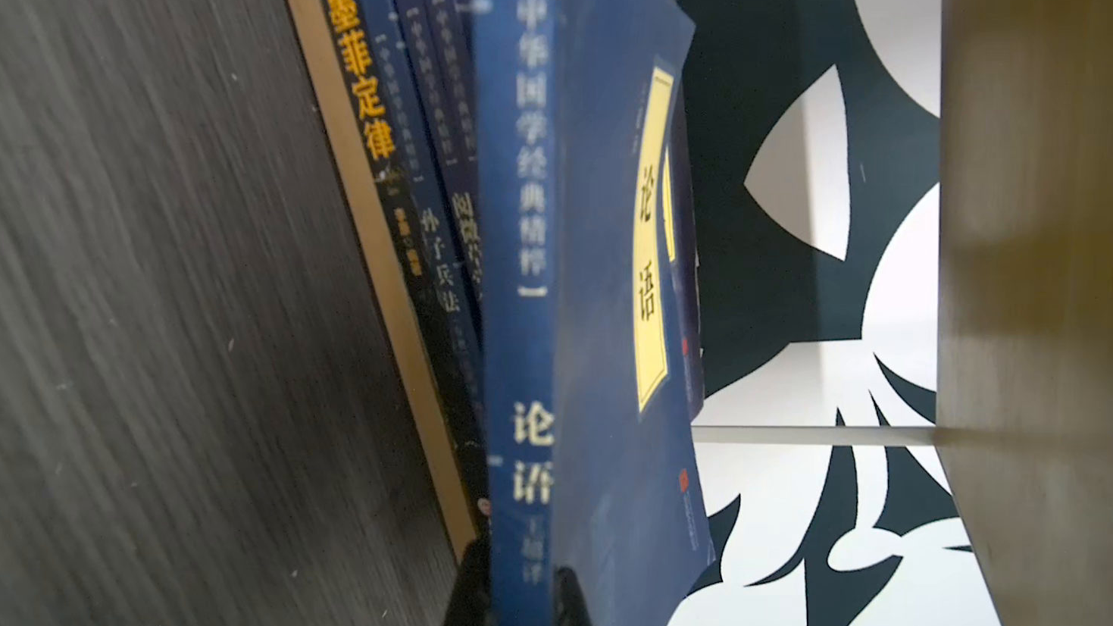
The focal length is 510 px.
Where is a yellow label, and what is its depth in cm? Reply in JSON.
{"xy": [651, 359], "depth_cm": 15.8}
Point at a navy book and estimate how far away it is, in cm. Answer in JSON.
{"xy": [449, 113], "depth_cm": 11.5}
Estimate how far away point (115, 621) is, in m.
0.112
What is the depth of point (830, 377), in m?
0.381
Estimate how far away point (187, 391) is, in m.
0.128
